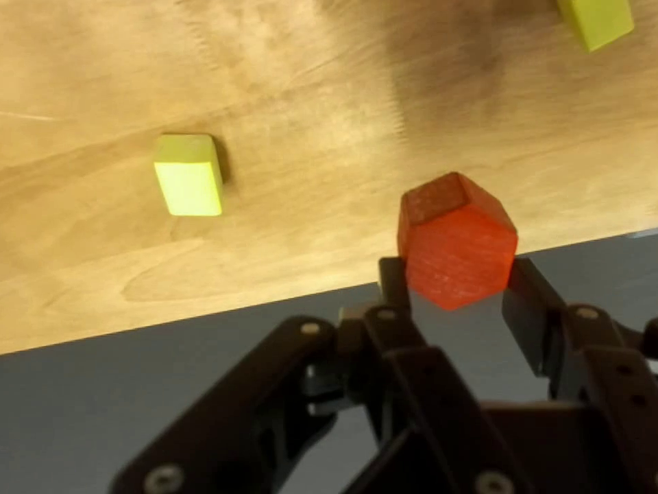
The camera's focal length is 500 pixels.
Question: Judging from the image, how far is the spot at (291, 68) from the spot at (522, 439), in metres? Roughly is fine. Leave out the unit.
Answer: 0.21

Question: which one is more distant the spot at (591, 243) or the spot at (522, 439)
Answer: spot at (591, 243)

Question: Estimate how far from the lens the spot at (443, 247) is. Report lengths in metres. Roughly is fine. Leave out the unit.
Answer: 0.16

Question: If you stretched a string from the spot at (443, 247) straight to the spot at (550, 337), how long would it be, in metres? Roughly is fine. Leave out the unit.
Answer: 0.04

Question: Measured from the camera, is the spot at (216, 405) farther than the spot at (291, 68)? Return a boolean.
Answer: false

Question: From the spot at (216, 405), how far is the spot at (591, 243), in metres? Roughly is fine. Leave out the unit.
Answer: 0.29

